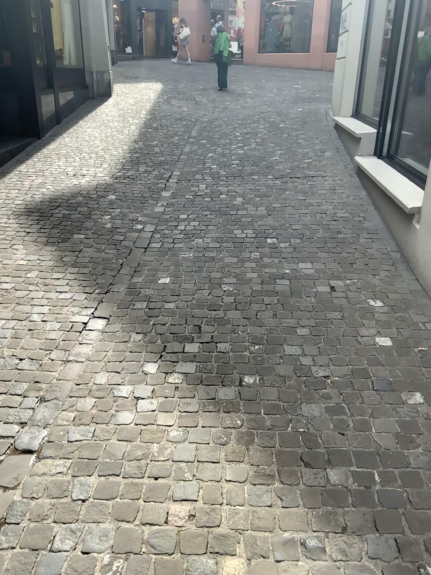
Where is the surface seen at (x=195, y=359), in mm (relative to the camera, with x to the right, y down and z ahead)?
(-107, 435, 2658)

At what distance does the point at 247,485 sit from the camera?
184 centimetres

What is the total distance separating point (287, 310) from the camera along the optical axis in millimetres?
3143

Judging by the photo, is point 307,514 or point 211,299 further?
point 211,299

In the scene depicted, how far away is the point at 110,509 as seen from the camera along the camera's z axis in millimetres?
1754

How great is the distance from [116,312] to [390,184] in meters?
2.74

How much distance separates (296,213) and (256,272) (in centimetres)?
133

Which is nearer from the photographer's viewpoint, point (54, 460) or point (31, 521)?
point (31, 521)

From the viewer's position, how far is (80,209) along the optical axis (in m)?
4.95

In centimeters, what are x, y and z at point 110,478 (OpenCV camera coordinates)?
(-41, 78, 188)

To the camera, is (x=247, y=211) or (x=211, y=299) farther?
(x=247, y=211)

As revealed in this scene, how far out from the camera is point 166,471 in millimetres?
1906

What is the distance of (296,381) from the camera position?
8.02 ft

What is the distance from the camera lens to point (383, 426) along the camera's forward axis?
6.96 ft

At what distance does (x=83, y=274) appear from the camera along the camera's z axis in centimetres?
366

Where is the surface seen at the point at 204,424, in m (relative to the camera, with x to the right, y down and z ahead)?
(-0.05, 0.65, 2.15)

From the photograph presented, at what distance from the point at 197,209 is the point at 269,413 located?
120 inches

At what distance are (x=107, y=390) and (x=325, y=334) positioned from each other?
1.31 meters

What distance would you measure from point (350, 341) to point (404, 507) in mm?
1154

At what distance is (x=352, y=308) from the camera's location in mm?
3150

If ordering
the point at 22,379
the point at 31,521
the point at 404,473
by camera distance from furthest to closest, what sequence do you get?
1. the point at 22,379
2. the point at 404,473
3. the point at 31,521

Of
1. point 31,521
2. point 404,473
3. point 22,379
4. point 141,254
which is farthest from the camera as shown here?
point 141,254

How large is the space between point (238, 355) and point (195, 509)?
1057 mm
